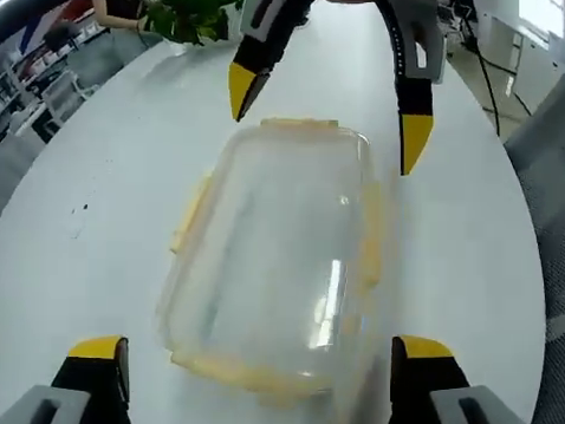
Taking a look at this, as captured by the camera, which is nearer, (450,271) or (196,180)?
(450,271)

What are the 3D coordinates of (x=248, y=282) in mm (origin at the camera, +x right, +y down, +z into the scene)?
(-26, 56, 191)

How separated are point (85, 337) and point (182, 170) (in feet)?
0.758

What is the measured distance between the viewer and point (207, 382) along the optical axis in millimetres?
150

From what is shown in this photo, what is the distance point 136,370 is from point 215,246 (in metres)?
0.139

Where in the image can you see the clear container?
(277, 256)

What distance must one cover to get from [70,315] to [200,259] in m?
0.194

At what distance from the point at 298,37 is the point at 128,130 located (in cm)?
46.9

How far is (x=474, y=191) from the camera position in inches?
8.07

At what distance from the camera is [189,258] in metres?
0.212

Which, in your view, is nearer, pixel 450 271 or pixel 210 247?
pixel 450 271

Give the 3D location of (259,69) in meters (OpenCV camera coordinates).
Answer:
(-0.015, -0.098, 0.151)

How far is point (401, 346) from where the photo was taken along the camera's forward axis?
3.50 inches

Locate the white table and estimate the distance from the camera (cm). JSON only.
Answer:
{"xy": [76, 292], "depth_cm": 21.3}

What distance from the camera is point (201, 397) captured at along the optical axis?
0.143 meters

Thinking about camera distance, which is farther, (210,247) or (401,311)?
(210,247)

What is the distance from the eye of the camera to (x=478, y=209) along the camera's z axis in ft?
0.633

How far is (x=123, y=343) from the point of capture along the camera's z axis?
8.3 cm

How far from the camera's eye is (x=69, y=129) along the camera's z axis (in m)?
0.573
